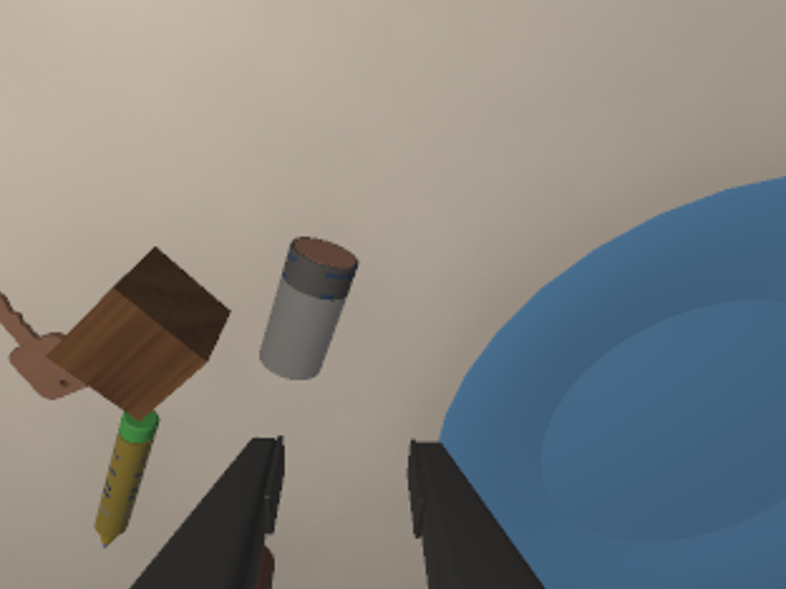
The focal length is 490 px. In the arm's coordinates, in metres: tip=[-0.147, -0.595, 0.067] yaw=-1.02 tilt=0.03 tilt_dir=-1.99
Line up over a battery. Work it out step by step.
Battery: at (306, 308)
Spot straight below the gripper: (348, 282)
Gap right in the image ≈ -0.014 m
Gap up in the image ≈ -0.008 m
Image right, in the arm's axes = (cos(yaw), sin(yaw)) = (cos(-1.02), sin(-1.02)) = (0.523, -0.852)
Image up, in the arm's axes = (-sin(yaw), cos(yaw)) = (0.852, 0.523)
Move = gap right · image right + gap up · image up = -0.014 · (0.523, -0.852) + (-0.008) · (0.852, 0.523) = (-0.014, 0.008) m
Target = tip + move = (-0.147, -0.595) + (-0.014, 0.008) = (-0.161, -0.587) m
Length of the move = √((-0.014)² + 0.008²) = 0.016 m
Lined up already (within 0.02 m)? 0.016 < 0.02, so yes
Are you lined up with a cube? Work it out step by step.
Cube: at (144, 336)
Spot straight below the gripper: (348, 282)
Gap right in the image ≈ -0.068 m
Gap up in the image ≈ -0.013 m
Image right, in the arm's axes = (cos(yaw), sin(yaw)) = (cos(-1.02), sin(-1.02)) = (0.523, -0.852)
Image up, in the arm's axes = (-sin(yaw), cos(yaw)) = (0.852, 0.523)
Move = gap right · image right + gap up · image up = -0.068 · (0.523, -0.852) + (-0.013) · (0.852, 0.523) = (-0.047, 0.051) m
Target = tip + move = (-0.147, -0.595) + (-0.047, 0.051) = (-0.194, -0.544) m
Length of the move = √((-0.047)² + 0.051²) = 0.069 m
Lined up (within 0.02 m)? 0.069 ≥ 0.02, so no
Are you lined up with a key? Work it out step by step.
Key: at (28, 348)
Spot straight below the gripper: (348, 282)
Gap right in the image ≈ -0.133 m
Gap up in the image ≈ -0.041 m
Image right, in the arm's axes = (cos(yaw), sin(yaw)) = (cos(-1.02), sin(-1.02)) = (0.523, -0.852)
Image up, in the arm's axes = (-sin(yaw), cos(yaw)) = (0.852, 0.523)
Move = gap right · image right + gap up · image up = -0.133 · (0.523, -0.852) + (-0.041) · (0.852, 0.523) = (-0.104, 0.092) m
Target = tip + move = (-0.147, -0.595) + (-0.104, 0.092) = (-0.251, -0.503) m
Length of the move = √((-0.104)² + 0.092²) = 0.139 m
Lined up (within 0.02 m)? 0.139 ≥ 0.02, so no
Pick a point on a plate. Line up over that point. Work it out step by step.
Plate: at (741, 393)
Spot straight below the gripper: (348, 282)
Gap right in the image ≈ 0.184 m
Gap up in the image ≈ -0.058 m
Image right, in the arm's axes = (cos(yaw), sin(yaw)) = (cos(-1.02), sin(-1.02)) = (0.523, -0.852)
Image up, in the arm's axes = (-sin(yaw), cos(yaw)) = (0.852, 0.523)
Move = gap right · image right + gap up · image up = 0.184 · (0.523, -0.852) + (-0.058) · (0.852, 0.523) = (0.047, -0.187) m
Target = tip + move = (-0.147, -0.595) + (0.047, -0.187) = (-0.100, -0.782) m
Length of the move = √(0.047² + (-0.187)²) = 0.193 m
Lined up already (within 0.02 m)? 0.193 ≥ 0.02, so no
